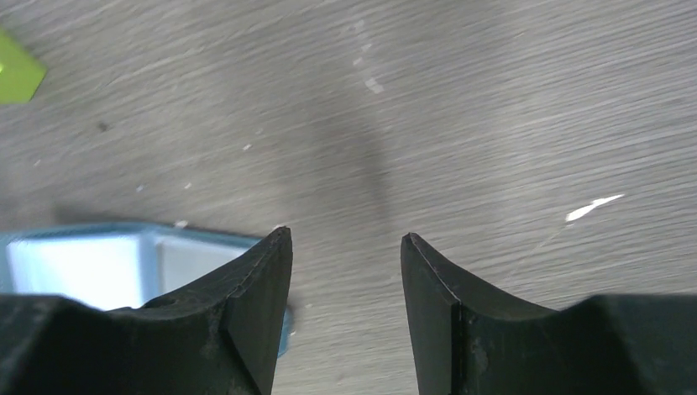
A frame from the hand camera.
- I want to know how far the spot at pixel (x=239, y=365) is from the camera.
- The camera is 8.2 centimetres from the spot at pixel (x=239, y=365).
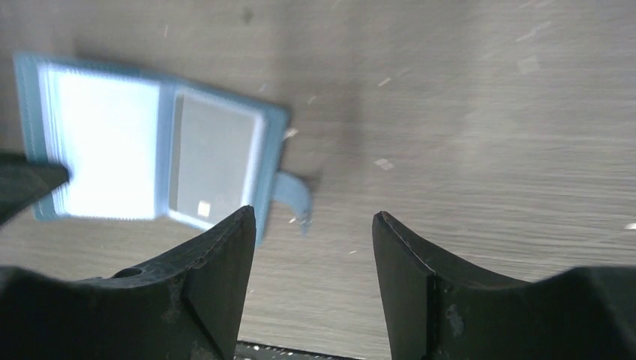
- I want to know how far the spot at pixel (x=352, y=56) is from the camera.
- The camera is 18.9 centimetres from the spot at pixel (x=352, y=56).
